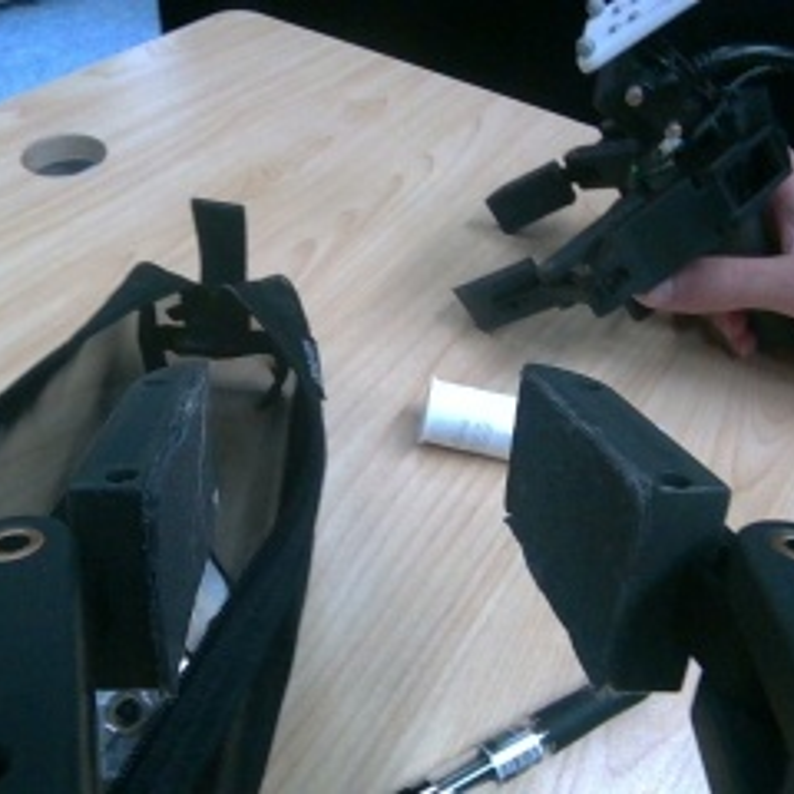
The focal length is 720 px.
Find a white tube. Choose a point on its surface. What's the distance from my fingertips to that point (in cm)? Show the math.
Where the fingertips would meet: at (359, 445), depth ≈ 11.4 cm
White tube: at (468, 411), depth ≈ 26.7 cm
Ahead = object depth − fingertip depth = 26.7 − 11.4 = 15.3 cm
Right of the fingertips ≈ 5.4 cm
Down from the fingertips ≈ -0.2 cm
Distance = √(ahead² + right² + down²) = √(15.3² + 5.4² + (-0.2)²) = 16.2 cm
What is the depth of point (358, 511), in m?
0.263
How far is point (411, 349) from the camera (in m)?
0.322
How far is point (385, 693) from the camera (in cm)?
21.9
